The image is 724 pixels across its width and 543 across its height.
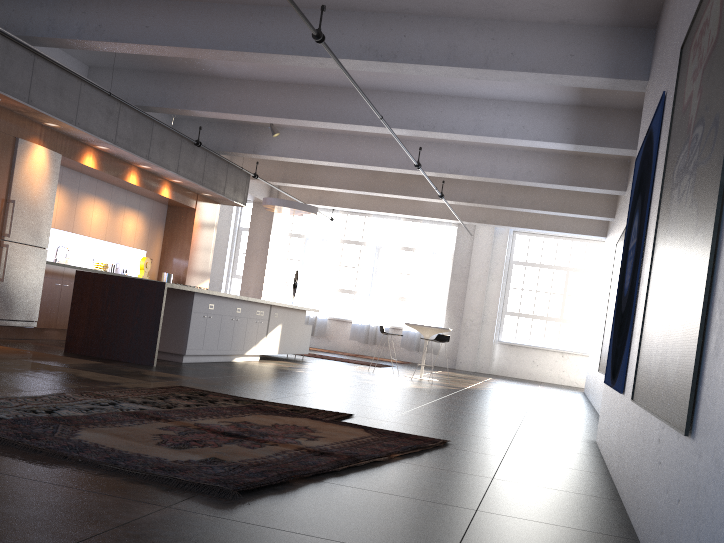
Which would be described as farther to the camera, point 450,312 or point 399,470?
point 450,312

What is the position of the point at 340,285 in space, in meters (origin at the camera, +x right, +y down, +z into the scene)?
(-0.58, 0.38, 23.85)

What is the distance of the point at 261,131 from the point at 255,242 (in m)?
6.13

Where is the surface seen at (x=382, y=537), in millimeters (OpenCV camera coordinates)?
(80, 1028, 3375)

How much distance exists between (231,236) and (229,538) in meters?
21.7

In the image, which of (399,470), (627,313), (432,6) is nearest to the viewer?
(399,470)

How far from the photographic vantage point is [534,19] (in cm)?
874

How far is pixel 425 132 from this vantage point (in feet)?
39.3

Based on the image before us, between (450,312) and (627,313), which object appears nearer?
(627,313)

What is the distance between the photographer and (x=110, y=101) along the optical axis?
38.5 feet

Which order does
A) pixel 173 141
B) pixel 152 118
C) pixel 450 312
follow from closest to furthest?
1. pixel 152 118
2. pixel 173 141
3. pixel 450 312

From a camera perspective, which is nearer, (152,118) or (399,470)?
(399,470)

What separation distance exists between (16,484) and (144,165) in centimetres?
1051

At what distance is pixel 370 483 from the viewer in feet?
14.8

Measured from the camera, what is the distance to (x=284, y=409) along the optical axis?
727 centimetres

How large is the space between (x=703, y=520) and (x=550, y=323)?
67.4 ft

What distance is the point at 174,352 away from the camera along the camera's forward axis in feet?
36.4

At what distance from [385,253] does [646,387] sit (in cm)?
1902

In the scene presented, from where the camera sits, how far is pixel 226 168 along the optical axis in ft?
52.0

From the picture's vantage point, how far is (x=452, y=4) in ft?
28.4

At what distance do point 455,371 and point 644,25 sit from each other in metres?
13.6

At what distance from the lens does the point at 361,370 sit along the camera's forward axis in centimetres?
1550

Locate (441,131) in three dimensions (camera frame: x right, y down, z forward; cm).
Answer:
(105, -185, 1185)
